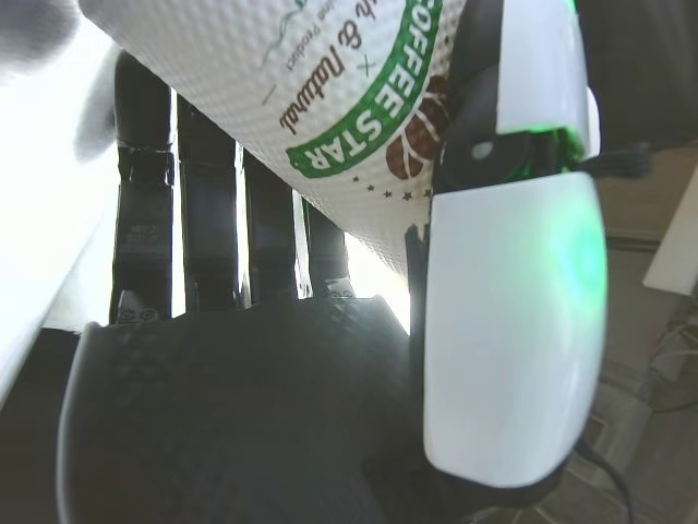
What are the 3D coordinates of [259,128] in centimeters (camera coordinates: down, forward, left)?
(-3.4, 7.7, 2.1)

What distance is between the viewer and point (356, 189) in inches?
3.37

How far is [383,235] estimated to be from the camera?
0.09 m

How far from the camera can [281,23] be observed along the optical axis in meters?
0.06

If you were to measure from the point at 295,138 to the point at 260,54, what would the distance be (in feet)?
0.06

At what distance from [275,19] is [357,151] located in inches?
1.14

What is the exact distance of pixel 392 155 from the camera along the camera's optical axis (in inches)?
3.07

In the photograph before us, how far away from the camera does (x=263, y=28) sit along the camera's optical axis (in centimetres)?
6.1

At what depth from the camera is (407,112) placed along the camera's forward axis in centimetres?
7.2

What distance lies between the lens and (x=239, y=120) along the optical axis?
3.03 inches

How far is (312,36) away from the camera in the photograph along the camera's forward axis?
6.2 centimetres

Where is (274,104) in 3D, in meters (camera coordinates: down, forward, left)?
(-0.037, 0.071, 0.016)

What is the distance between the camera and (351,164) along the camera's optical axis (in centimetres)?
8.0

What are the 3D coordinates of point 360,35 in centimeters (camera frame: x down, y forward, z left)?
(-4.6, 6.4, -0.2)
